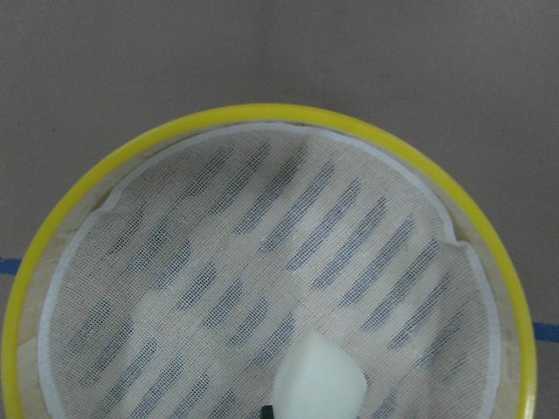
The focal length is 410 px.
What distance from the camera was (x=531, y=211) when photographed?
8.71 inches

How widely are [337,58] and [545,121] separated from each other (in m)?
0.12

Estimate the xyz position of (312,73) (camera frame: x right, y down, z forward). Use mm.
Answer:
(18, -75, 222)

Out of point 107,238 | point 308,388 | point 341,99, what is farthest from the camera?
point 341,99

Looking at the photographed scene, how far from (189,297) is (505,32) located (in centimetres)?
21.9

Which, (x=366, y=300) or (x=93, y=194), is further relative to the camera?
(x=366, y=300)

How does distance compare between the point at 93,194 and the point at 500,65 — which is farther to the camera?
the point at 500,65

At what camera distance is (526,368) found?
0.18m

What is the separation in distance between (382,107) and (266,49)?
0.07 m

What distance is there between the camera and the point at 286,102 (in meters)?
0.22

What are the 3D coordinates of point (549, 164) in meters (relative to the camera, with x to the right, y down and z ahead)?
(0.147, -0.025, 0.220)

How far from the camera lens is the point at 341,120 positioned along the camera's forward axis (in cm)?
17.2

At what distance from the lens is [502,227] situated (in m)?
0.22

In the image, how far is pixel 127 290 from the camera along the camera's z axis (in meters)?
0.21

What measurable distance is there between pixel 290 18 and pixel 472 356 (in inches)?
7.75

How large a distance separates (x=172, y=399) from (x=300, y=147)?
0.477 feet

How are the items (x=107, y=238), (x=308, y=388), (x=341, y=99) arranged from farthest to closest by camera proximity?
(x=341, y=99)
(x=107, y=238)
(x=308, y=388)

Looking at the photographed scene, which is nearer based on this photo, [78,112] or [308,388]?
[308,388]

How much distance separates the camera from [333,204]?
8.06 inches

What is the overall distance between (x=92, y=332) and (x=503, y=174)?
0.759 ft

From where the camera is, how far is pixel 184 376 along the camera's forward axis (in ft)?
0.69

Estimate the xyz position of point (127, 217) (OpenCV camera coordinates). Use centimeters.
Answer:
(-7.5, 0.3, 20.2)

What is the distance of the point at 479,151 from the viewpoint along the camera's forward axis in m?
0.22
